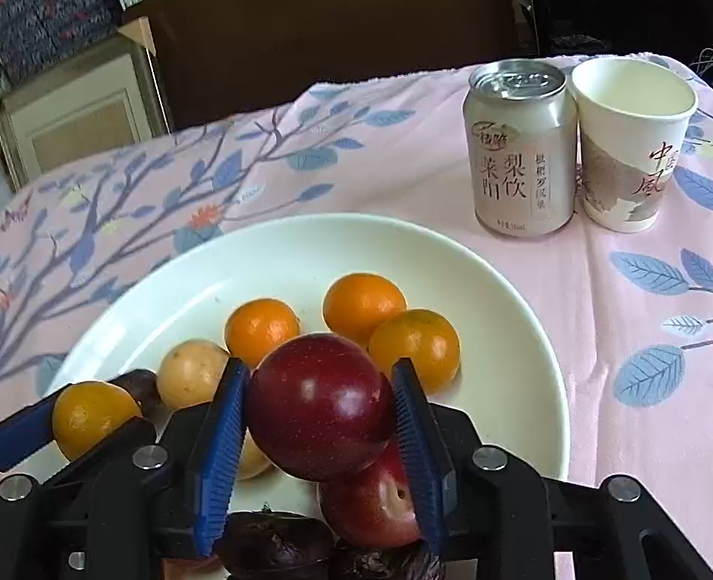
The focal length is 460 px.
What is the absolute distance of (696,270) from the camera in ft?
0.664

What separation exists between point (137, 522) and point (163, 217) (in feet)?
1.135

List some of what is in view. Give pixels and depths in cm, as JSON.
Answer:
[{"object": "cup", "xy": [630, 148], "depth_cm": 19.4}, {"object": "can", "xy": [521, 152], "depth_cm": 21.8}, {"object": "plate", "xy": [529, 336], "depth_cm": 18.0}]

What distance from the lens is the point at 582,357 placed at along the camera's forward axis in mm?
199

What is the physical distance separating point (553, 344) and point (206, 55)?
102.5cm

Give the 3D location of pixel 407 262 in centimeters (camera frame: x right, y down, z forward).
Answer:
(2.6, -1.4, 23.5)

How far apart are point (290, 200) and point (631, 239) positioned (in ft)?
0.777

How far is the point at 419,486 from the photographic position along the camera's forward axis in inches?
3.37

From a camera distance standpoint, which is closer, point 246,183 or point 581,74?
point 581,74

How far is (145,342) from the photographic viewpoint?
0.254 meters

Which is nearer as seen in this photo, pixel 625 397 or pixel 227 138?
pixel 625 397

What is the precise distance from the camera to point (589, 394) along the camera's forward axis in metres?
0.186

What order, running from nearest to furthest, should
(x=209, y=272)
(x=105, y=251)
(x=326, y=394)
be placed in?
(x=326, y=394)
(x=209, y=272)
(x=105, y=251)

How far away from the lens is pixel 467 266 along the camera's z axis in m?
0.213

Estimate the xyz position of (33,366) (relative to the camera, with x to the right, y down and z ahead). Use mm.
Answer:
(-236, 62, 278)

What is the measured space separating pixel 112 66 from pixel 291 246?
1.012 meters

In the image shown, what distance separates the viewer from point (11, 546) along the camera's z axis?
49mm

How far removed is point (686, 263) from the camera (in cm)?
20.9
